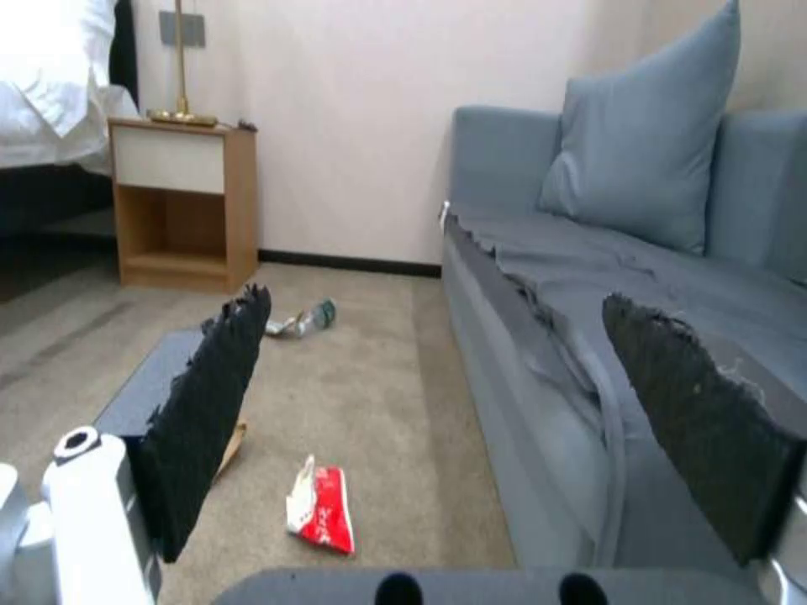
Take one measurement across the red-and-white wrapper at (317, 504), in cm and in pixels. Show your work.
True size: about 10.5 cm
Opposite edges: (286, 506), (346, 503)
Size in the image = sqrt((346 - 286)^2 + (506 - 503)^2) = 60 px
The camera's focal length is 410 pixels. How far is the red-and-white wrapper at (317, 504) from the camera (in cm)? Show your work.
Distance = focal length * true size / size in the image = 410 * 10.5 / 60 = 71.8 cm
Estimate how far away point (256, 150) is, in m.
1.789
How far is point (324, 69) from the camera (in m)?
1.727
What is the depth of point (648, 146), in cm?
118.0
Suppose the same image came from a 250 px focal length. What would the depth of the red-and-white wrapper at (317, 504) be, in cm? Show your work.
Distance = focal length * true size / size in the image = 250 * 10.5 / 60 = 43.8 cm
